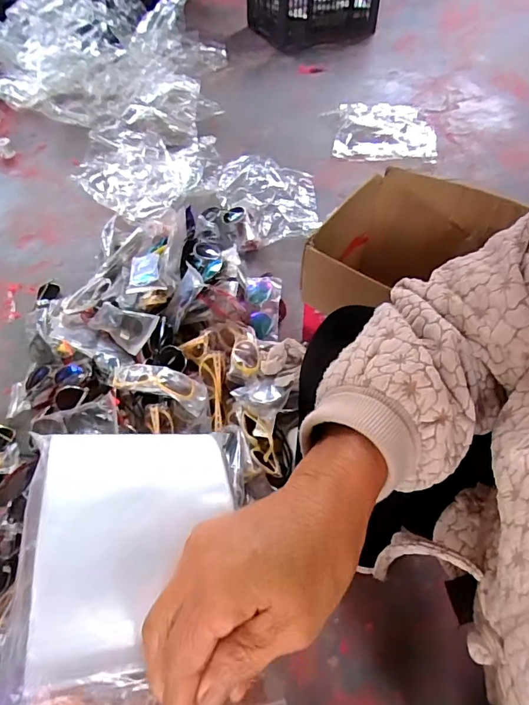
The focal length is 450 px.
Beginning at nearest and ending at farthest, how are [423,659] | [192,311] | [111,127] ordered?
[423,659], [192,311], [111,127]

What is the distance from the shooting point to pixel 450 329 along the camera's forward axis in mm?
284

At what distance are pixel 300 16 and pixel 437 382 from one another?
7.306 feet

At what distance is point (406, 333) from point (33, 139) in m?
1.55

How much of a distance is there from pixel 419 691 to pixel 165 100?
155.7 centimetres

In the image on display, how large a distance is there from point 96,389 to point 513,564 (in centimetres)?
72.1

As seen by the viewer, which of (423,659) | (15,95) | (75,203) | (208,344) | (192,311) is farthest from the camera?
(15,95)

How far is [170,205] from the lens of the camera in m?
1.10

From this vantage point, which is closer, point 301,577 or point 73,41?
point 301,577

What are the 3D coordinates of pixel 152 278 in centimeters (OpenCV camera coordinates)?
(-22.3, -14.7, 90.0)

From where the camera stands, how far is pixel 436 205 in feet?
2.93

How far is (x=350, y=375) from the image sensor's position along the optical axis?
28.5 centimetres

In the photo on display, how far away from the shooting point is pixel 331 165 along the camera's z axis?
1.35 m

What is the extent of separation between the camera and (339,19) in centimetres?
209.7

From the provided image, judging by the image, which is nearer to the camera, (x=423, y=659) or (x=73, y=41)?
(x=423, y=659)

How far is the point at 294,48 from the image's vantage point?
188.7 cm

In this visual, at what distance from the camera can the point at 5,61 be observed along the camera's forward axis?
1.46m

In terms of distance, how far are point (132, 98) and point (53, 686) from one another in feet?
5.08

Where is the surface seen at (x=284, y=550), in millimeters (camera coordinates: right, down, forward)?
(9, 86, 196)

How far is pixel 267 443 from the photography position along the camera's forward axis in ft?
2.54

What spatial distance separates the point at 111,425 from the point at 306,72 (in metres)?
1.72

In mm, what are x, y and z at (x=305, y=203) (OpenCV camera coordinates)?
(110, -402, 1220)

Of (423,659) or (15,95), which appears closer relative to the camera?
(423,659)
